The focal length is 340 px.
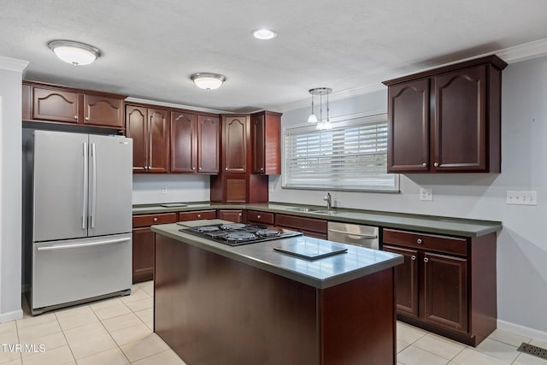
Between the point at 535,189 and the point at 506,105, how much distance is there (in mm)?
721

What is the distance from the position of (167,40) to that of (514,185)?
118 inches

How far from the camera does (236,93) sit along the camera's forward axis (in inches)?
165

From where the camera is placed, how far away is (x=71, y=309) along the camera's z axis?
3.29m

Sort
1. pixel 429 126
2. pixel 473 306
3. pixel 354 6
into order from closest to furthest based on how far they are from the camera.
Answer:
pixel 354 6
pixel 473 306
pixel 429 126

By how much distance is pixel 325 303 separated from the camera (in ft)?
4.70

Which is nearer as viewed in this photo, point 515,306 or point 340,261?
point 340,261

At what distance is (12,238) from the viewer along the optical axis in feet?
9.94

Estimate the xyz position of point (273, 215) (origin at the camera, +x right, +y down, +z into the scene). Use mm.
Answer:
(-5, 423, 4270)

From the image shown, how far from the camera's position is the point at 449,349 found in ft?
8.22

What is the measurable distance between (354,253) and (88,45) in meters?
2.53

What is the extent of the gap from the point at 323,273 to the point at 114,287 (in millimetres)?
2905

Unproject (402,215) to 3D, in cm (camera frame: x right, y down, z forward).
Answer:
(134, 34, 348)

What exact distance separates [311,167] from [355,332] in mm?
3185

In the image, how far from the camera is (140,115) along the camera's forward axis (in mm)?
4238

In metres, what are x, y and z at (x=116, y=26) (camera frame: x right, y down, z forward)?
(-1.09, -1.08, 2.33)

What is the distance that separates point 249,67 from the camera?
3229 mm

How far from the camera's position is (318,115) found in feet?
14.6

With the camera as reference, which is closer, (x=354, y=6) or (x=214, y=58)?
(x=354, y=6)

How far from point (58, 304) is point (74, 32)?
8.09ft

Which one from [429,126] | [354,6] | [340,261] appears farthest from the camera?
[429,126]

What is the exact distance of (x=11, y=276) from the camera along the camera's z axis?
9.93 feet
